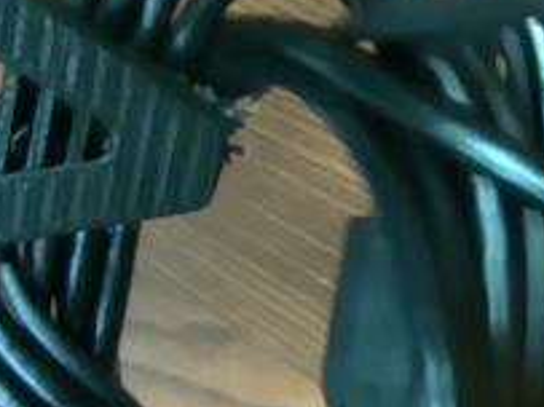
Depth estimate for point (x=218, y=226), please.
Answer:
0.294 m
What distance separates point (x=272, y=245) from the camera?
Answer:
0.279 m
Does point (x=127, y=381) sit beyond the 0.23 m mark from the camera?
Answer:
Yes
From this vantage point, how far off is point (x=162, y=199)?
Answer:
0.126 m
Tell me how far it is between point (x=218, y=226) and point (x=127, y=381).
Answer:
0.063 m
